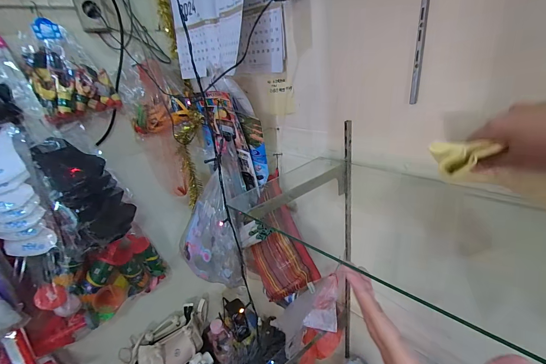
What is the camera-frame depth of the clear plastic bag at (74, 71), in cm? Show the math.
Edge pixels: (38, 17), (90, 113)
True span across the view ≈ 26.3 cm
Span in the image = √((90 - 38)² + (113 - 17)²) = 109 px
Focal length ≈ 280 px
Distance from the camera = focal length · true span / span in the image = 280 · 26.3 / 109 = 67.6 cm
